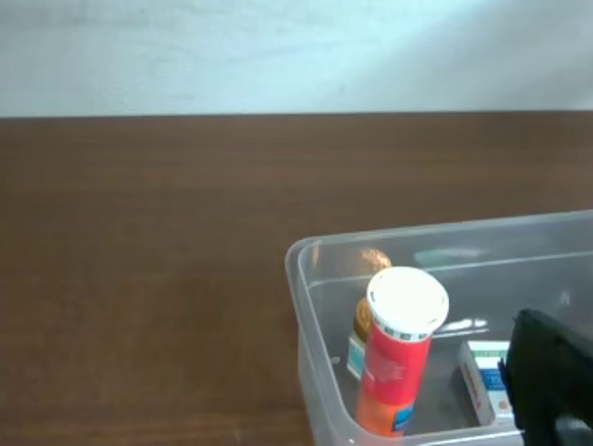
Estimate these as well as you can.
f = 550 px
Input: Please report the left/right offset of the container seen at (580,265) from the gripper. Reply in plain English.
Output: Measured sideways from the fingers, the position of the container seen at (580,265) is 8.8 inches to the right.
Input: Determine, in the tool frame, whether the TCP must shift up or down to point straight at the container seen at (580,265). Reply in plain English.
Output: In the gripper's frame, the vertical direction toward the container seen at (580,265) is down.
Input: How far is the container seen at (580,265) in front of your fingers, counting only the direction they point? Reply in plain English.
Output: In the gripper's forward direction, the gap from the tips to the container seen at (580,265) measures 8.8 inches.
